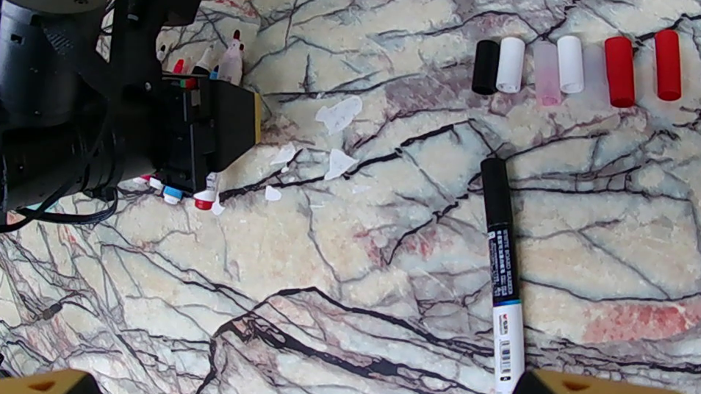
To make the red pen cap at (620, 74)'s bounding box enclose the black pen at (500, 223) as well, do you extend it on the left or right side?
=> Left
In a NumPy image array indexed as img[row, col] with row 0 at the top, is the row index of the red pen cap at (620, 74) larger than that of the black pen at (500, 223)?
=> No
Say the black cap at (486, 51) is blown rightward. Does it drift toward the edge or the middle of the image?
=> The edge
